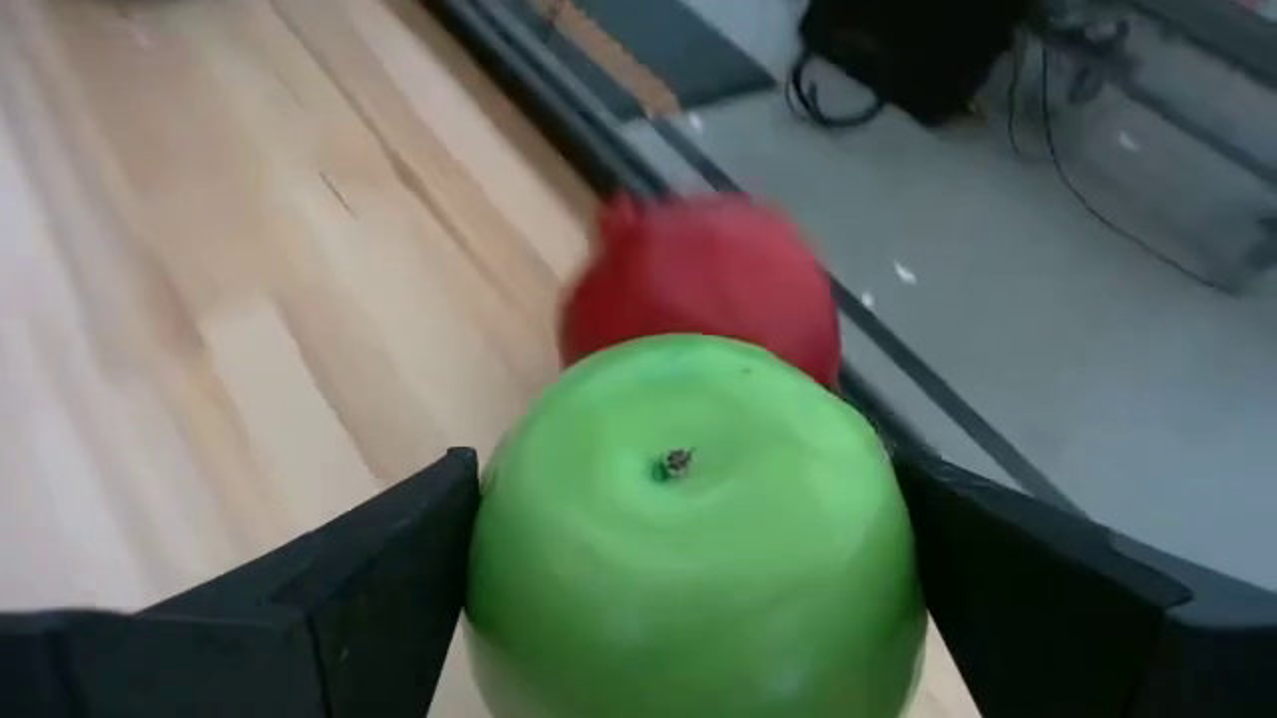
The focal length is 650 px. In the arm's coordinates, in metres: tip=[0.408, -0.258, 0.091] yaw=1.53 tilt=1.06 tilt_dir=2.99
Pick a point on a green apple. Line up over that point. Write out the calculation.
Green apple: pixel (693, 529)
Spot straight below the gripper: (698, 474)
Gap right in the picture ~ -0.007 m
Gap up in the picture ~ -0.020 m
Picture right, in the arm's axes = (cos(yaw), sin(yaw)) = (cos(1.53), sin(1.53)) = (0.041, 0.999)
Picture up, in the arm's axes = (-sin(yaw), cos(yaw)) = (-0.999, 0.041)
Move = gap right * picture right + gap up * picture up = -0.007 * (0.041, 0.999) + (-0.020) * (-0.999, 0.041) = (0.020, -0.008) m
Target = tip + move = (0.408, -0.258) + (0.020, -0.008) = (0.428, -0.266) m
Distance to move = sqrt(0.020**2 + (-0.008)**2) = 0.022 m
Already lined up (within 0.02 m)? 0.022 >= 0.02, so no
